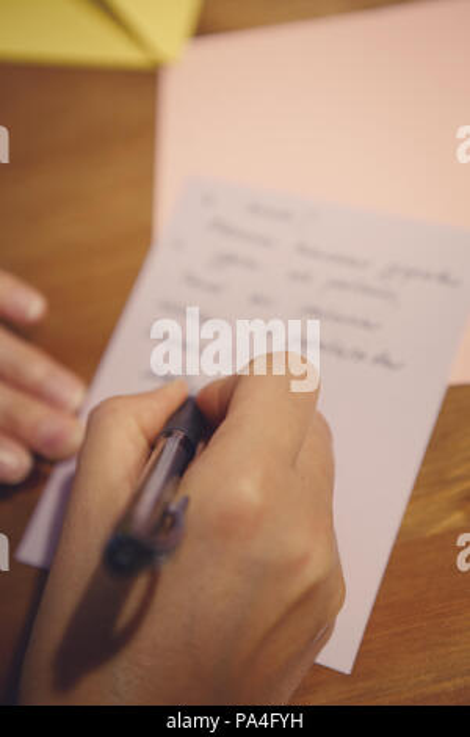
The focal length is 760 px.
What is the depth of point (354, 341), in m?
0.465
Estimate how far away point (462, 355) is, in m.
0.451
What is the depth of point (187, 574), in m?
0.329
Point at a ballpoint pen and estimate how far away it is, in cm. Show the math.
Location: (157, 497)
Edges: (126, 574), (195, 400)
Span in the image = √((195 - 126)² + (574 - 400)²) = 187 px
True span ≈ 8.0 cm
Depth = focal length · true span / span in the image = 760 · 8.0 / 187 = 32.5 cm
